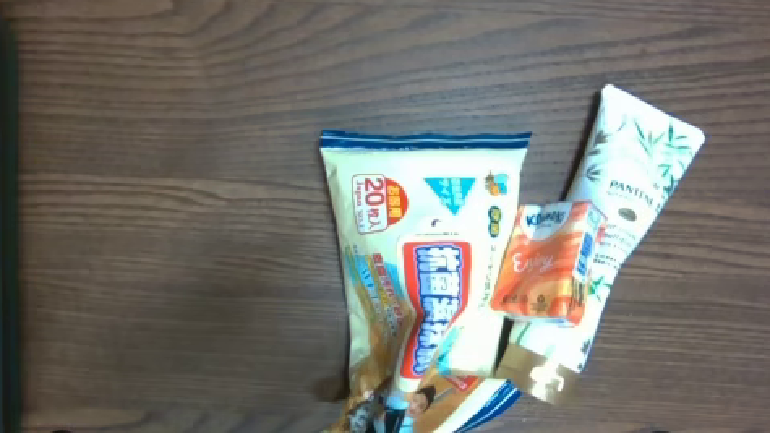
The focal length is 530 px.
Prompt: Horizontal direction for moving the snack pouch at [425, 185] to the white Pantene tube at [642, 146]? (left/right)
Response: Right

Prompt: From the white Pantene tube at [642, 146], in which camera directions and by how much does the orange packet at [540, 291] lie? Left/right, up/down, forward/back please. (Unit: millimeters)
Response: Left by 72 mm, then down by 94 mm, then back by 13 mm

Prompt: Is the orange packet at [540, 291] too wide for a parallel gripper with a 100 mm stroke? Reply YES or NO.
Response: NO

Prompt: Which vertical direction in the frame gets the snack pouch at [425, 185] over to the orange packet at [540, 291]?
Response: Down

